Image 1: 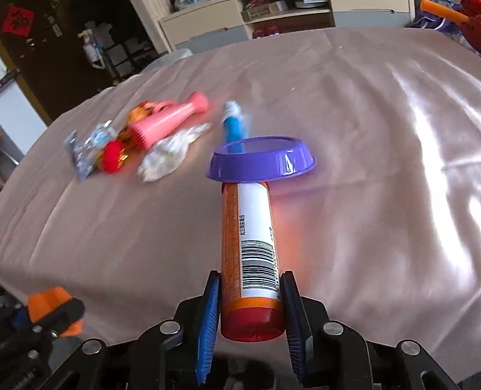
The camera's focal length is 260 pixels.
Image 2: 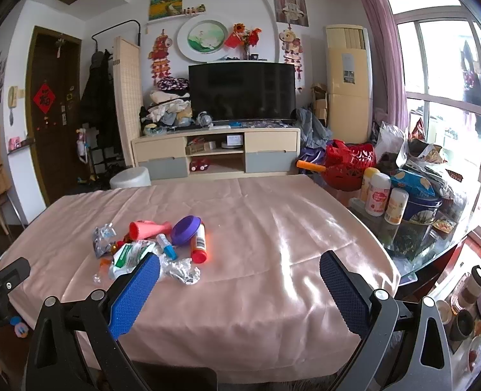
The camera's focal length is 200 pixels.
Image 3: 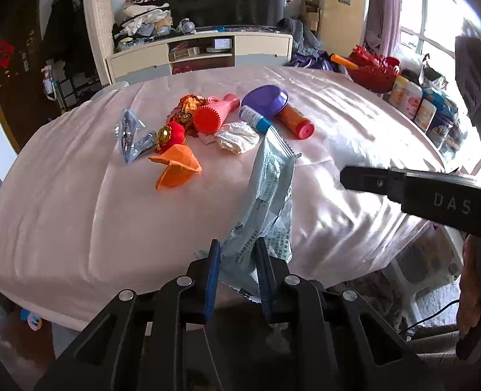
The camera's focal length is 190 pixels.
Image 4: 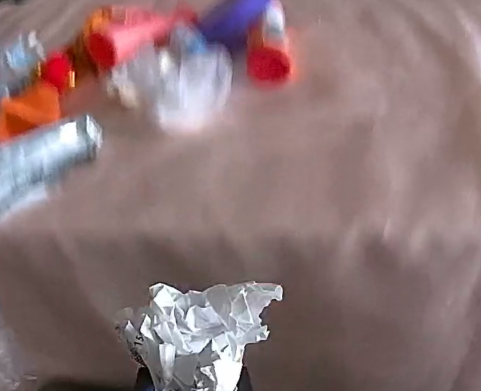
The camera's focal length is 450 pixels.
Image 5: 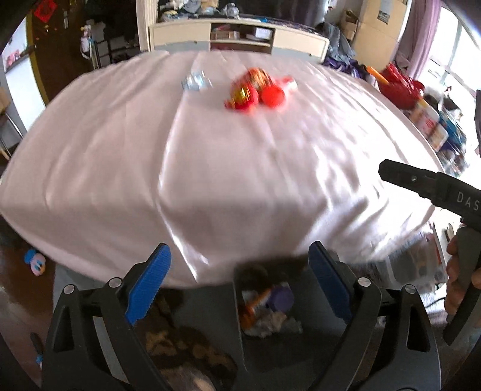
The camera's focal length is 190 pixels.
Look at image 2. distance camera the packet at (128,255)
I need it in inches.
It's roughly 11.1 in from the lens.

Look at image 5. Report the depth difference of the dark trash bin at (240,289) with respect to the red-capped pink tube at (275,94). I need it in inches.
8.2 in.

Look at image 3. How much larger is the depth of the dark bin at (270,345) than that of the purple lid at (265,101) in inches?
4.2 in more distance.

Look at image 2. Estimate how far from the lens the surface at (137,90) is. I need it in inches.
It's about 62.8 in away.

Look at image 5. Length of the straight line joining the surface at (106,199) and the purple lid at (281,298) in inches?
Estimated: 17.4 in.

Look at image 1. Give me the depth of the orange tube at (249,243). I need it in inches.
Close to 4.6 in.

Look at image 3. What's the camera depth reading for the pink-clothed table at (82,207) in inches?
Roughly 6.3 in.

